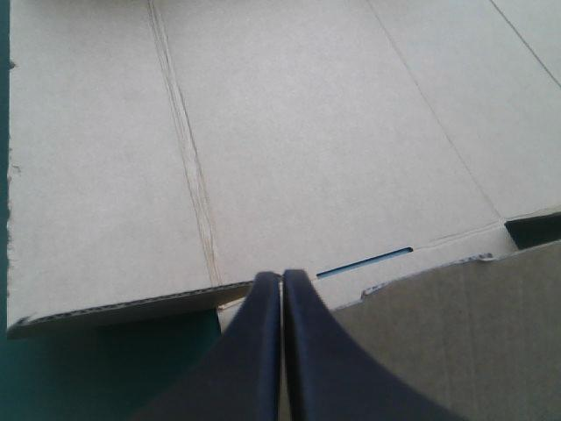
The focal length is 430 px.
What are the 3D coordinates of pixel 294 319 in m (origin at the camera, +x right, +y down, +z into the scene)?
(0.004, 0.027, 0.090)

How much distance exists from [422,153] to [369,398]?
260 mm

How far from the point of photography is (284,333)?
10.4 centimetres

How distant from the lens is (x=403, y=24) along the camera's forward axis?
1.181 feet

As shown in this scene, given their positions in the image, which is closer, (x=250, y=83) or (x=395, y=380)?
(x=395, y=380)

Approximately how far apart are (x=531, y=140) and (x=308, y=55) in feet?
0.567

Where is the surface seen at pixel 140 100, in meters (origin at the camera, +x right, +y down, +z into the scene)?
(-0.100, -0.065, 0.319)

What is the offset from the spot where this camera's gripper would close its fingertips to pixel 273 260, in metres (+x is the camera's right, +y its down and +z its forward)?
(-0.004, 0.012, 0.143)

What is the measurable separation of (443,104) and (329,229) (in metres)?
0.134

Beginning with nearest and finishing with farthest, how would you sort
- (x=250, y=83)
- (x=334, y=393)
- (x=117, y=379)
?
(x=334, y=393) → (x=117, y=379) → (x=250, y=83)

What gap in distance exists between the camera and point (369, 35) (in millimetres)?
354

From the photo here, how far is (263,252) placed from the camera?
0.869 feet

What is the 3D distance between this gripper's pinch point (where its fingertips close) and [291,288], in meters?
0.019

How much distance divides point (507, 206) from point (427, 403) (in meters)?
0.257

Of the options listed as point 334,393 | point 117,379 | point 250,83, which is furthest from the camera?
point 250,83

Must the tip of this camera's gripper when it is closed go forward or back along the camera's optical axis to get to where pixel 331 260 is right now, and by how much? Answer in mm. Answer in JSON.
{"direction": "forward", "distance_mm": 143}

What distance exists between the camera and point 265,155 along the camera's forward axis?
0.298m

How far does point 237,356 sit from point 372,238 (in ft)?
0.672

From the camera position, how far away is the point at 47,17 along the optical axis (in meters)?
0.358

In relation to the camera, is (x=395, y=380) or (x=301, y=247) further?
(x=301, y=247)

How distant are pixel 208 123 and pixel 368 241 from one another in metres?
0.139

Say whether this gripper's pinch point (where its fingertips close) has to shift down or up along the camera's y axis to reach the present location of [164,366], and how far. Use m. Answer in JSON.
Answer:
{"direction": "down", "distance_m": 0.064}

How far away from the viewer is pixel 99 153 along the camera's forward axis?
0.977 feet

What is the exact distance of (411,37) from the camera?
0.353 metres

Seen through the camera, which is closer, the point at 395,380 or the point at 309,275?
the point at 395,380

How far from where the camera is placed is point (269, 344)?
8.1 centimetres

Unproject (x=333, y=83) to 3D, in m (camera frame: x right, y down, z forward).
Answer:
(0.043, -0.080, 0.329)
